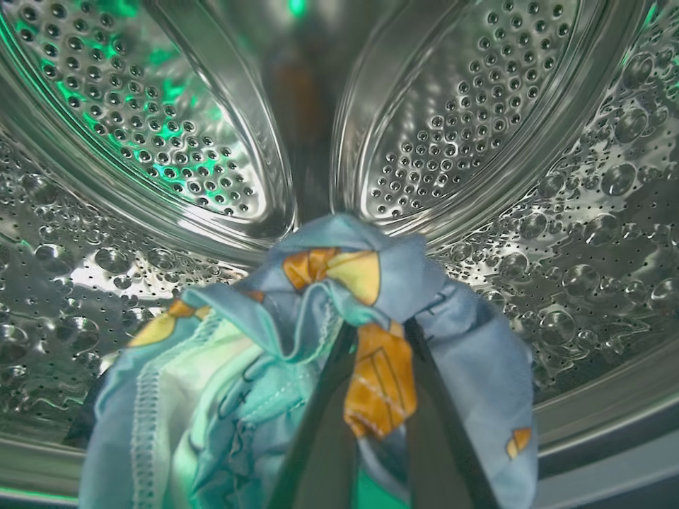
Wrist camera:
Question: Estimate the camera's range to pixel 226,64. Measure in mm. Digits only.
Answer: 270

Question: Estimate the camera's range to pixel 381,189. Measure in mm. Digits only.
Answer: 352

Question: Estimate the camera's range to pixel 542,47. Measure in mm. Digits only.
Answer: 280

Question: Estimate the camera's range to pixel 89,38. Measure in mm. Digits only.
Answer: 260

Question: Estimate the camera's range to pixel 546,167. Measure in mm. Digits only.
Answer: 307

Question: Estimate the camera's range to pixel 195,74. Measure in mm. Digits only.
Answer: 279

